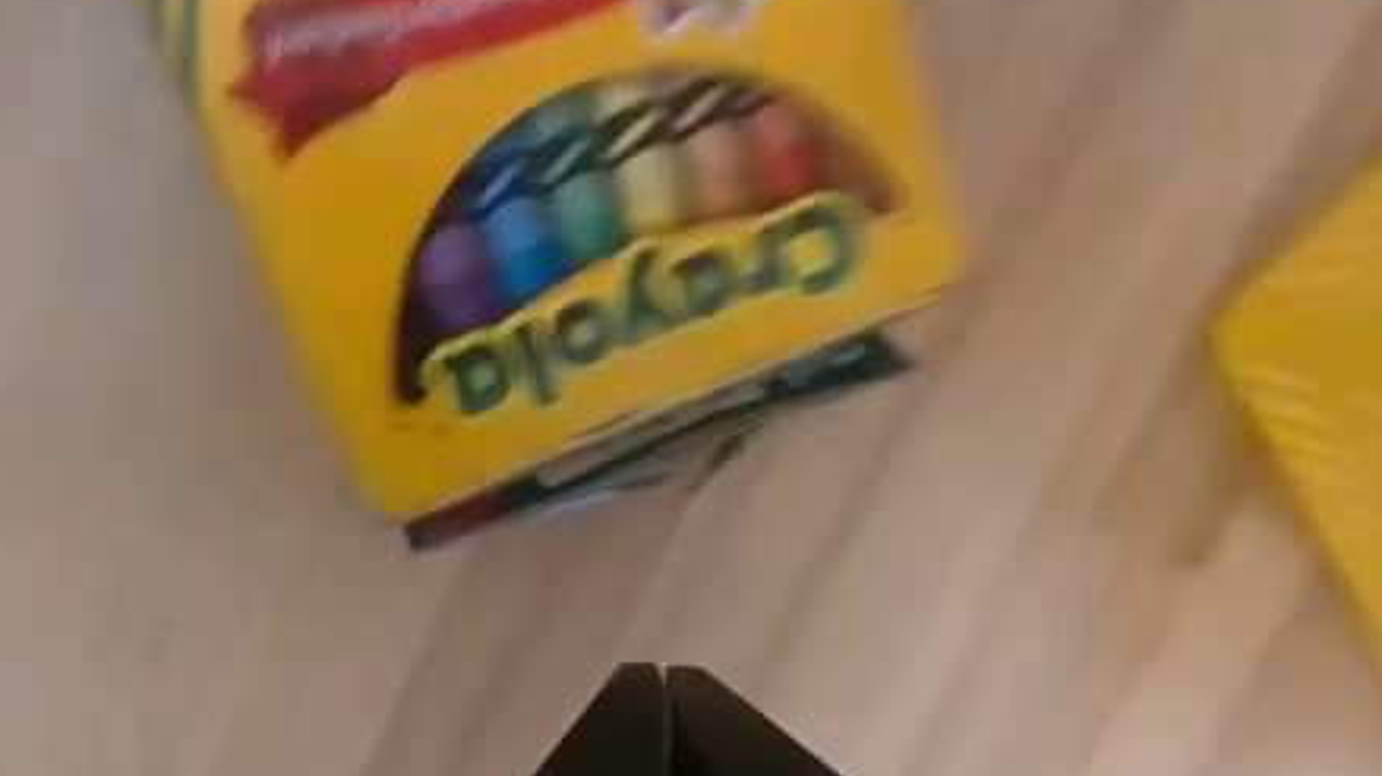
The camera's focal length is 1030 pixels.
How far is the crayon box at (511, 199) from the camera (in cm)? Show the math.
Physical size ≈ 7.1 cm
Edges: (259, 254), (926, 111)
Size in the image = √((926 − 259)² + (254 − 111)²) = 682 px
Depth = focal length × physical size ÷ size in the image = 1030 × 7.1 ÷ 682 = 10.7 cm
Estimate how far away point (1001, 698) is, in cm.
16.7
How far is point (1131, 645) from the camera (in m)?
0.171
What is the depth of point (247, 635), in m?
0.134
